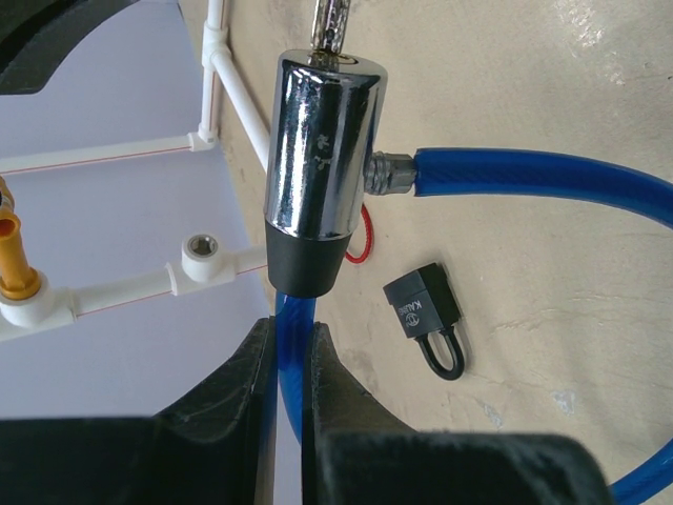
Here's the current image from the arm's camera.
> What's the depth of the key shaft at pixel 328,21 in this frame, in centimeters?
9.8 centimeters
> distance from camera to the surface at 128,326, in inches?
27.2 inches
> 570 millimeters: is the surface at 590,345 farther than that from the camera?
no
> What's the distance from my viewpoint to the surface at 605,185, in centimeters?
11.5 centimeters
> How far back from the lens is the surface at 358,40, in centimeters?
38.4 centimeters
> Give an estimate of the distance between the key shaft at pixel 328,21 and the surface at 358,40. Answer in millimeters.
314 millimeters
